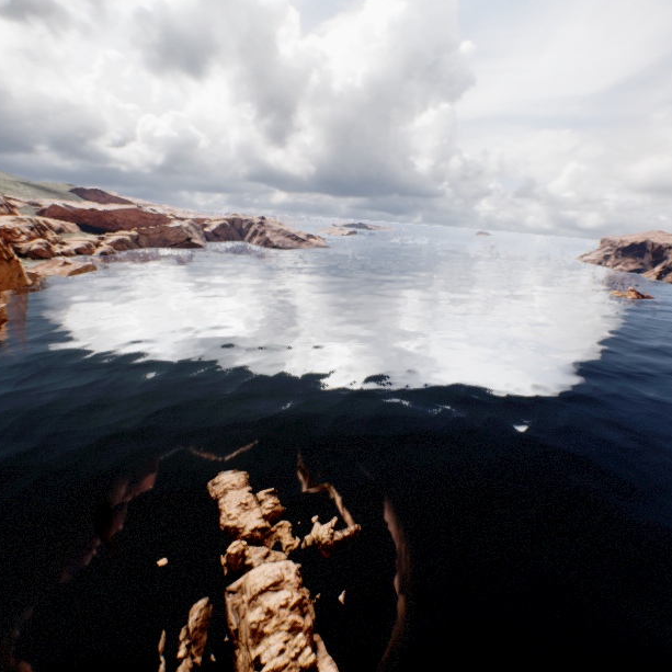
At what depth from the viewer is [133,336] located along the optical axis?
44813mm

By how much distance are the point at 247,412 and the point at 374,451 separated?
11.4 m

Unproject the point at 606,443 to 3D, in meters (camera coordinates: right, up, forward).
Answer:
(22.65, -9.00, 29.16)

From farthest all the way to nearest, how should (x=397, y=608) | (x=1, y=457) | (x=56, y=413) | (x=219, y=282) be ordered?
(x=219, y=282), (x=56, y=413), (x=1, y=457), (x=397, y=608)

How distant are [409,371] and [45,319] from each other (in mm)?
49481

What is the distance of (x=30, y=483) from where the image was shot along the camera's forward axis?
70.6 ft

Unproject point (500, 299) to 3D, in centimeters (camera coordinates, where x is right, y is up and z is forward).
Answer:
(3631, 794, 7733)

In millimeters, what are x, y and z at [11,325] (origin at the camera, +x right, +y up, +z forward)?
(-42170, 1398, 45809)

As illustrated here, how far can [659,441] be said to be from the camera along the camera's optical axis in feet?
98.3

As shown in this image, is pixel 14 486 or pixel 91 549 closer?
pixel 91 549

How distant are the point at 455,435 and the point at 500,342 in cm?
2728

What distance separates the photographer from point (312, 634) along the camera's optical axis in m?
14.0

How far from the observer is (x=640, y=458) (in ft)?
90.3

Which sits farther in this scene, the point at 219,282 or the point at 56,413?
the point at 219,282

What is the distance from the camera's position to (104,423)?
27.6 m

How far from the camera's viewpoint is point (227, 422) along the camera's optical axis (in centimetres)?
2870

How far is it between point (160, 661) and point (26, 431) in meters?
21.2

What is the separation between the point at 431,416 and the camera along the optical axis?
3148 centimetres

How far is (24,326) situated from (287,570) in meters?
50.3

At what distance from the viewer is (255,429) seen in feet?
92.1

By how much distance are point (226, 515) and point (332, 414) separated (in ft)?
42.5

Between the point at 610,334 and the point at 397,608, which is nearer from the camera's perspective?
the point at 397,608

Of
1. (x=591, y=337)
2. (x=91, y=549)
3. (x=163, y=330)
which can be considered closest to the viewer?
(x=91, y=549)
